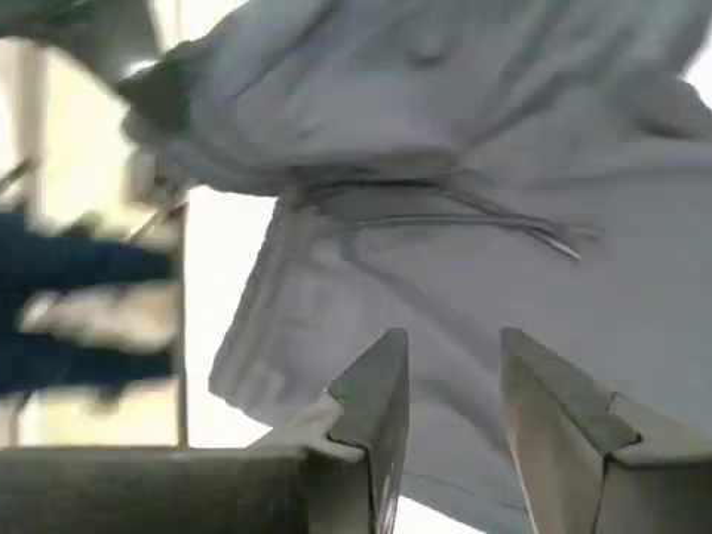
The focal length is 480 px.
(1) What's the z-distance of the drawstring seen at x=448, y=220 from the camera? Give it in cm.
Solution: around 34.1 cm
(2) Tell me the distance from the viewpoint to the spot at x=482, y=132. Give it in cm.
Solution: around 32.4 cm
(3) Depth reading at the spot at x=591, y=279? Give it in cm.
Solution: around 29.1 cm
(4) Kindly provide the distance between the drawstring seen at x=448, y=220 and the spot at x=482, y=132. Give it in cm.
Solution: around 6.5 cm
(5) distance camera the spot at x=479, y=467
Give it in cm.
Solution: around 31.1 cm
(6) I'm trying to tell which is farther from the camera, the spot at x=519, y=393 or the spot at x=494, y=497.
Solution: the spot at x=494, y=497
